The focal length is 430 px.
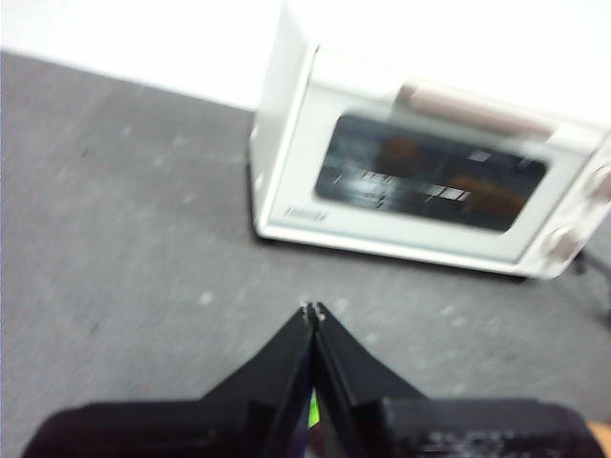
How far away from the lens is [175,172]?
0.520 meters

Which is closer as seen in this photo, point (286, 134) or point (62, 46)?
point (286, 134)

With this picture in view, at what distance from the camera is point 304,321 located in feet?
0.377

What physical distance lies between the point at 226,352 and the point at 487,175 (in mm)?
287

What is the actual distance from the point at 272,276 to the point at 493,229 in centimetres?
23.7

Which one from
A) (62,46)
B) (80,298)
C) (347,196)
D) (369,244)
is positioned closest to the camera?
(80,298)

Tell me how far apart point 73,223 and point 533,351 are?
0.453m

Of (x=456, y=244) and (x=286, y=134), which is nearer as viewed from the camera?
(x=286, y=134)

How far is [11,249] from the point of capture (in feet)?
1.138

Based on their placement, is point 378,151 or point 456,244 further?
point 456,244

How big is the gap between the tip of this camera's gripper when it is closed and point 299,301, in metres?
0.272

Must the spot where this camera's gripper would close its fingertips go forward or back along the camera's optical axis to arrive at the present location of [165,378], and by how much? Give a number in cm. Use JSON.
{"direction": "forward", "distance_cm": 16.9}

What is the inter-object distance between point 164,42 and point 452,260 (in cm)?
55.9

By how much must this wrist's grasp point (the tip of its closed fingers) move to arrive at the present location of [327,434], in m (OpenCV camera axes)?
(0.003, 0.018, -0.021)

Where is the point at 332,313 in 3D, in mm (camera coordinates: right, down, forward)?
(18, 76, 393)

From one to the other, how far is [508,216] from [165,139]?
434mm

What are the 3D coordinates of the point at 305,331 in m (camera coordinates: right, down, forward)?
(-0.002, 0.025, 0.108)

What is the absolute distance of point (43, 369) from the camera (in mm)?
273

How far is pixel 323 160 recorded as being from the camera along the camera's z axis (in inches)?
15.00

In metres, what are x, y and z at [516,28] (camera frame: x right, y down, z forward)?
(0.357, -0.353, 0.762)

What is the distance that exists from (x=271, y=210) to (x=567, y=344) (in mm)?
339

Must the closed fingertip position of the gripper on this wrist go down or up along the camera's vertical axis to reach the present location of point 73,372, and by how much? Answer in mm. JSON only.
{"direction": "down", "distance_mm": 61}

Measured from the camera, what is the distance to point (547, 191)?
43.5cm

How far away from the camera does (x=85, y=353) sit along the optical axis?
290 millimetres

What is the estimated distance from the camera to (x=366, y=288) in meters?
0.437

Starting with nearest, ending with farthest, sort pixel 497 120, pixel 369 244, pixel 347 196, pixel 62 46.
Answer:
pixel 497 120
pixel 347 196
pixel 369 244
pixel 62 46

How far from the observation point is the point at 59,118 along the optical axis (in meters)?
0.547
